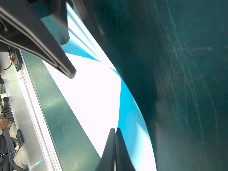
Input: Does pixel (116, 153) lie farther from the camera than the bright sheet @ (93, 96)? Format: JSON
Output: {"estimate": false}
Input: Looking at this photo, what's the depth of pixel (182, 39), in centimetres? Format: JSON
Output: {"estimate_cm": 8.1}
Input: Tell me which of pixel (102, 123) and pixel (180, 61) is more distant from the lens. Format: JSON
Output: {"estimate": "pixel (102, 123)"}
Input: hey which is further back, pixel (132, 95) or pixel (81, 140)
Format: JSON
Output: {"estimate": "pixel (81, 140)"}
